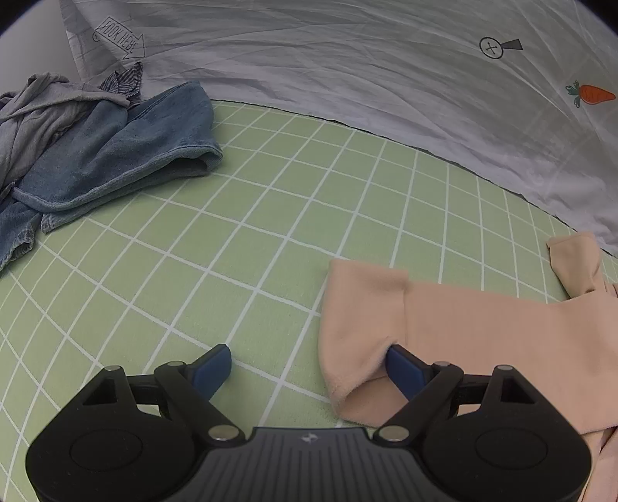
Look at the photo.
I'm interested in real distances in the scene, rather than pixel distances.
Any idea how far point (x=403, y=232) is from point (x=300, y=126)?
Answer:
18.5 cm
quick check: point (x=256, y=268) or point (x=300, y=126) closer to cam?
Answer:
point (x=256, y=268)
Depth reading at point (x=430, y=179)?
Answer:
26.4 cm
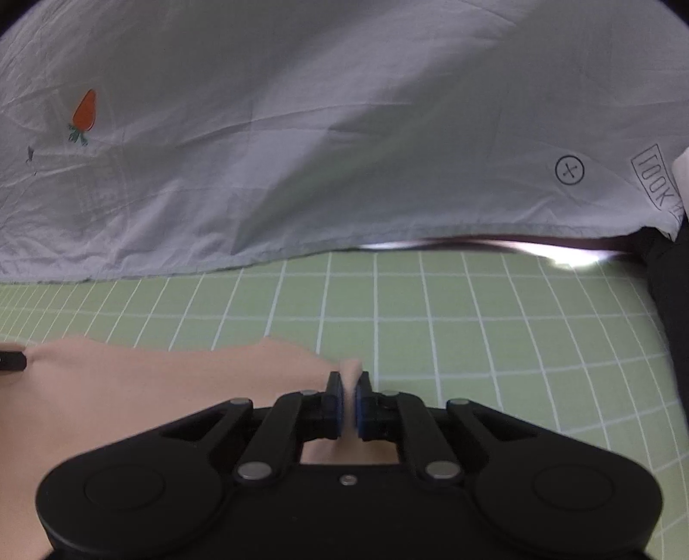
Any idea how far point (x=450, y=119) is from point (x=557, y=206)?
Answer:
12.7 cm
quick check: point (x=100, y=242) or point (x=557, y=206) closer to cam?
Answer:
point (x=557, y=206)
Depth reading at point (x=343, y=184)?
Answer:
23.8 cm
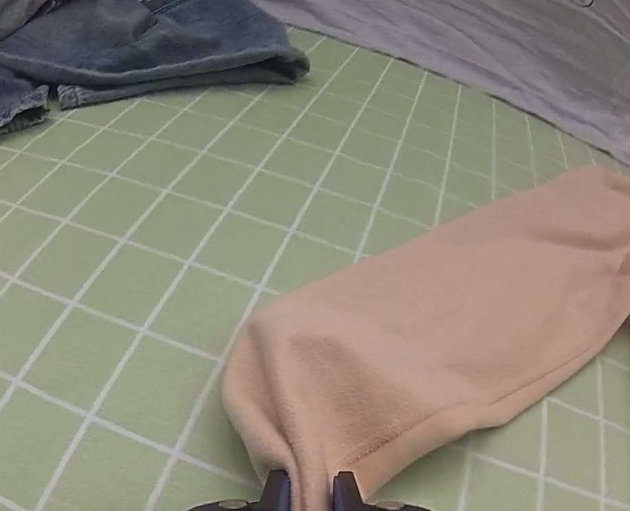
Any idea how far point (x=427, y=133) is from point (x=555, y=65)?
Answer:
24.9 cm
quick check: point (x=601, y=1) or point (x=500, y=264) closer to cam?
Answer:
point (x=500, y=264)
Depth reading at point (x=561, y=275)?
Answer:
29.2 cm
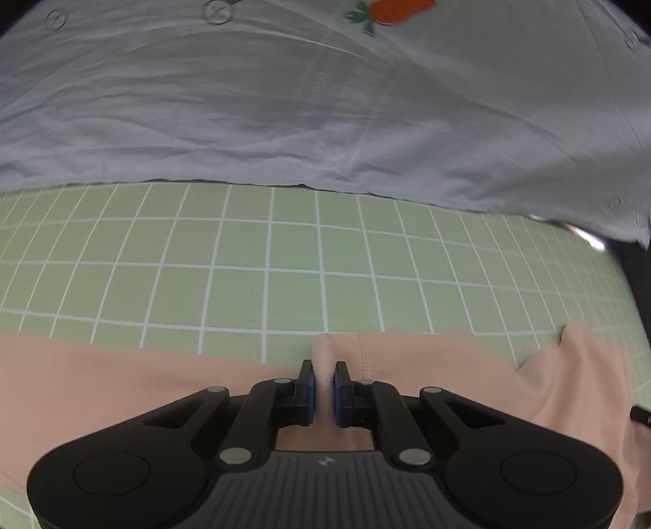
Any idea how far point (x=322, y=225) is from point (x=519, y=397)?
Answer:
20.1 cm
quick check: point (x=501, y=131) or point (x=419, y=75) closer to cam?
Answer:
point (x=419, y=75)
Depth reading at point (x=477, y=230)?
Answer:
28.8 cm
